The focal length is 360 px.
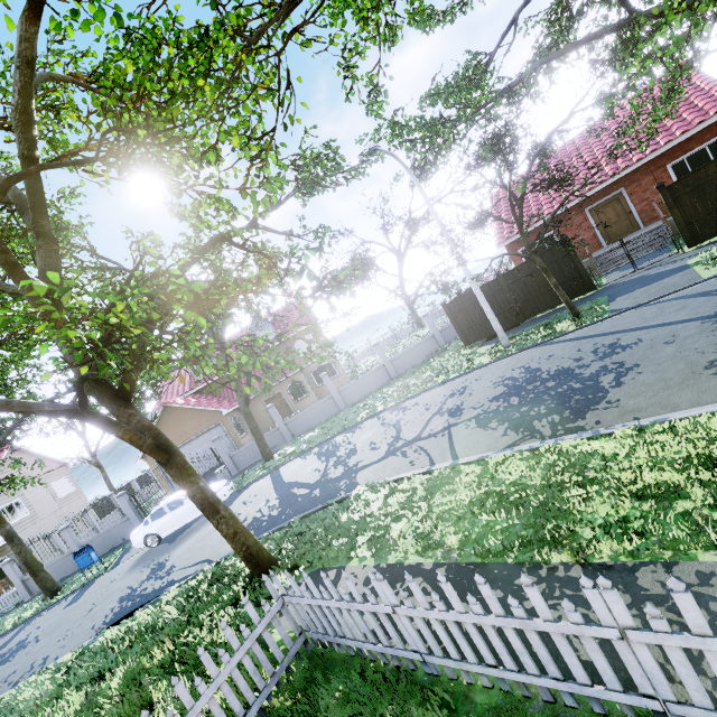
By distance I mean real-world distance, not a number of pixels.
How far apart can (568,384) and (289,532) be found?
25.0ft

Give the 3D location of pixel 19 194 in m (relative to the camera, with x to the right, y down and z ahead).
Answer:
(-6.45, -3.12, 6.82)

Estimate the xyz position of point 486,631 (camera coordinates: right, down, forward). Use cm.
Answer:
(108, 230, 303)

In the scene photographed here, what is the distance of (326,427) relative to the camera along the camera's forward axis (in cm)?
1919

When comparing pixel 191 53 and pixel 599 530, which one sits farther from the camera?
pixel 191 53

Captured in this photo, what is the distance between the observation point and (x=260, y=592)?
7027 mm

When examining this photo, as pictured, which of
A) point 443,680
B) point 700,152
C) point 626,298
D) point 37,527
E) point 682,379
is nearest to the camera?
point 443,680

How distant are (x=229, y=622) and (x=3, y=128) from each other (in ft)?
35.3

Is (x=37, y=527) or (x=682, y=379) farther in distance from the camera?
(x=37, y=527)

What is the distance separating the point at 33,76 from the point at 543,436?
1087 cm

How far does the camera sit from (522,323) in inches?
664

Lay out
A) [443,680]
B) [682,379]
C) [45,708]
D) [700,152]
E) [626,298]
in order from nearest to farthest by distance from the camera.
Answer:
[443,680], [682,379], [45,708], [626,298], [700,152]

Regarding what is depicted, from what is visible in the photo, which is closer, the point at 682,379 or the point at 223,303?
the point at 223,303

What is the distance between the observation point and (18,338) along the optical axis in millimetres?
18922

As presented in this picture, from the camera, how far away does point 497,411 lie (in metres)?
9.20

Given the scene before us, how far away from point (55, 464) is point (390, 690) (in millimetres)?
37837

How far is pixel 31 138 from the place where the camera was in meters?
6.12

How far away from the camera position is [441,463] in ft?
27.2

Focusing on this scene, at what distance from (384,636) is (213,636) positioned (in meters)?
4.10

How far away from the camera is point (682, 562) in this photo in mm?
3354

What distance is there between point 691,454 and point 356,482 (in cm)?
726

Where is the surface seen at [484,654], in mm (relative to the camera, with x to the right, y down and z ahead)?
(1106, 2601, 3146)

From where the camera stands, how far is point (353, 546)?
6.80 m
